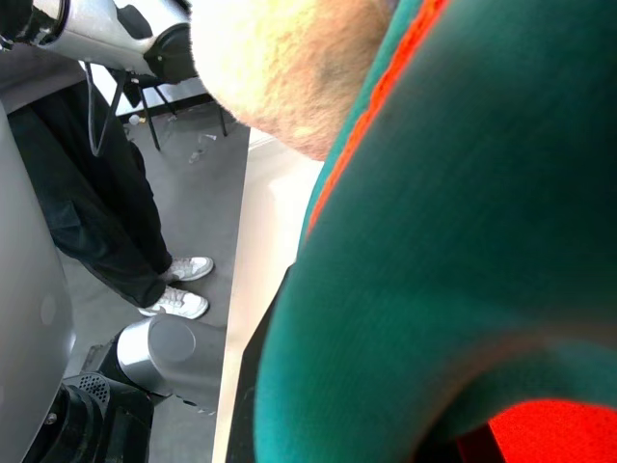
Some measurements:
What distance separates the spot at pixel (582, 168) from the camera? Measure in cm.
The estimated depth of the spot at pixel (582, 168) from the camera is 4.2 centimeters.
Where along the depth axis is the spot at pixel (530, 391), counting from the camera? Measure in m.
Seen from the camera, the spot at pixel (530, 391) lies at a depth of 0.060 meters.
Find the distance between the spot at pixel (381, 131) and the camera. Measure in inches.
In camera coordinates, the spot at pixel (381, 131) has a depth of 1.8 inches.
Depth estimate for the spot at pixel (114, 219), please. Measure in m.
From the lens, the spot at pixel (114, 219) is about 0.932 meters away.
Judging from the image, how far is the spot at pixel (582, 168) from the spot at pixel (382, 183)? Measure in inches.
Between the spot at pixel (582, 168) and the spot at pixel (382, 183), the distance is 0.9 inches.
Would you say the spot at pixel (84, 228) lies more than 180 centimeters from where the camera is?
No.
